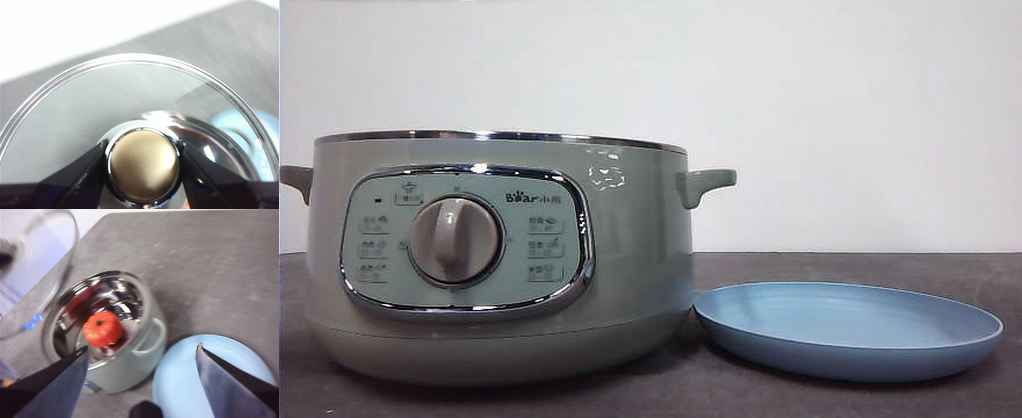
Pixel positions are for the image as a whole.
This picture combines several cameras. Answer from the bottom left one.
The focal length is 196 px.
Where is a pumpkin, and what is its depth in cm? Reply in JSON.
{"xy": [102, 329], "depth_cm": 38.8}
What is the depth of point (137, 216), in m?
0.851
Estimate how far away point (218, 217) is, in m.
0.644
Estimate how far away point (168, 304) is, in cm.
50.5
